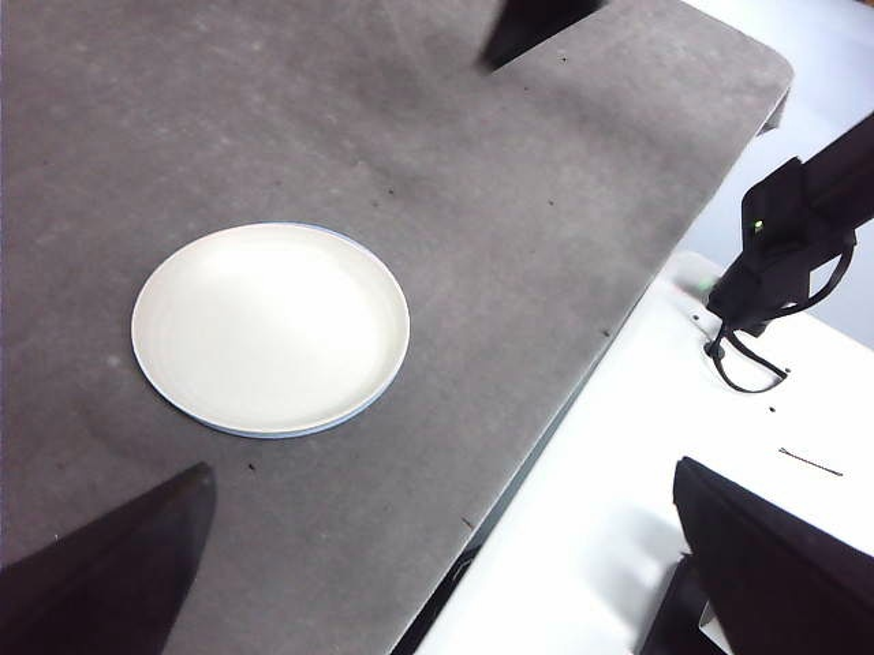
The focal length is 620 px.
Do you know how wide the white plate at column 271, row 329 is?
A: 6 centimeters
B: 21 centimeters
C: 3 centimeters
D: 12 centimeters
B: 21 centimeters
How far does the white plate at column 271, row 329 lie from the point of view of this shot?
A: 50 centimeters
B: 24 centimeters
A: 50 centimeters
